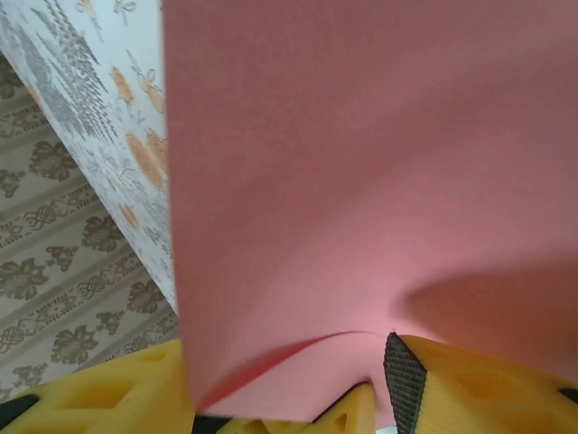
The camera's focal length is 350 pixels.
What's the depth to the spot at pixel [287, 254]? 7.7 cm.
What's the depth to the spot at pixel [521, 297]? 7.0 cm.
What's the depth to the spot at pixel [493, 168]? 5.9 cm.
